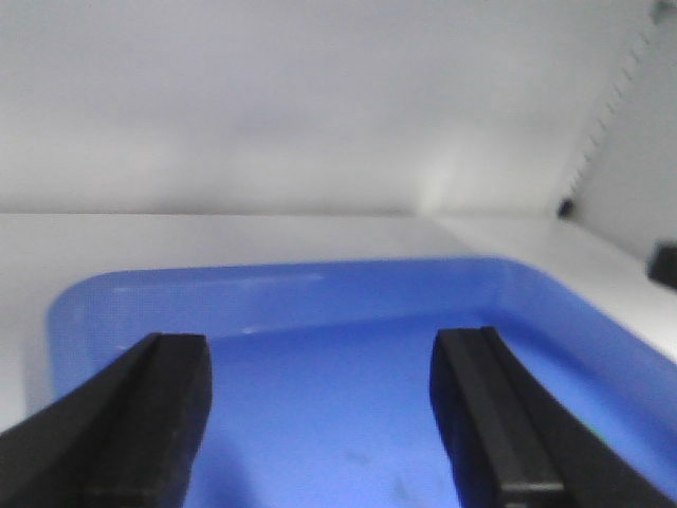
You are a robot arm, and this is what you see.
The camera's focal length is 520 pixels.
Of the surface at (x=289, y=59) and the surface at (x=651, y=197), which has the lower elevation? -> It's the surface at (x=651, y=197).
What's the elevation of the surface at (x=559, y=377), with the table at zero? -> Its height is 0.0 centimeters.
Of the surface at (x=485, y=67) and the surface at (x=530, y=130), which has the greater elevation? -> The surface at (x=485, y=67) is higher.
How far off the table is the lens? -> It's 17.4 centimeters up.
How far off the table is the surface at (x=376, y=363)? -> Its height is 0.0 centimeters.
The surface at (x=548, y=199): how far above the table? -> Its height is 1.8 centimeters.
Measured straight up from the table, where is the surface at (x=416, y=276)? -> It's 2.5 centimeters up.
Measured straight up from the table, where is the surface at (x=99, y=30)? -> It's 12.2 centimeters up.
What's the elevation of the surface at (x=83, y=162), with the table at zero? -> It's 3.5 centimeters up.
